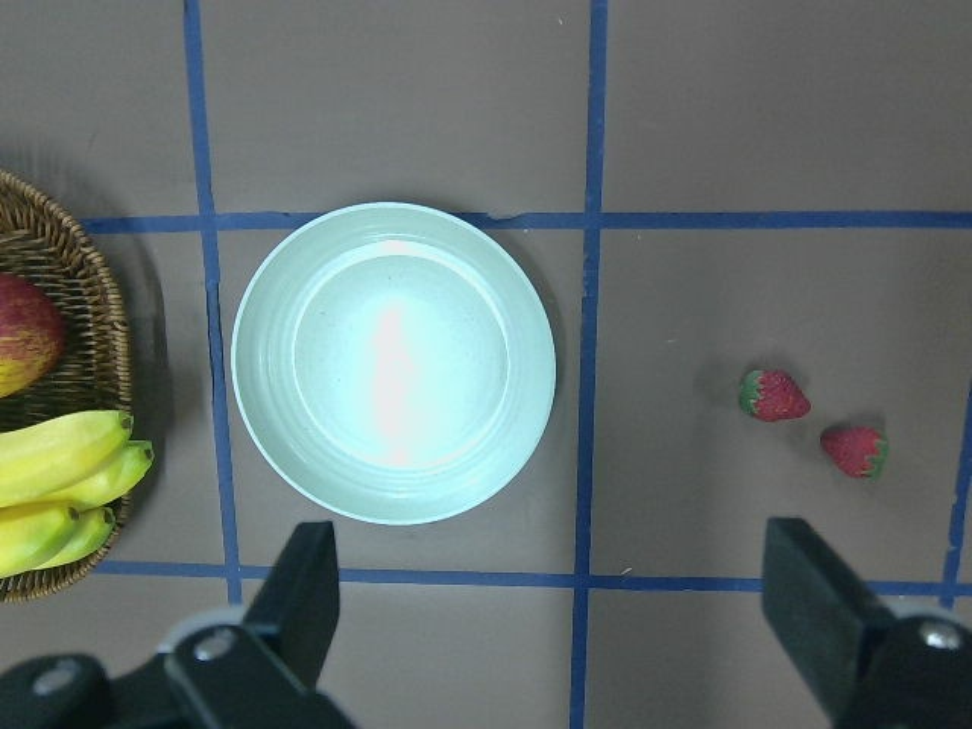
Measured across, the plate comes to 20 cm.
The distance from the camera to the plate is 44 cm.
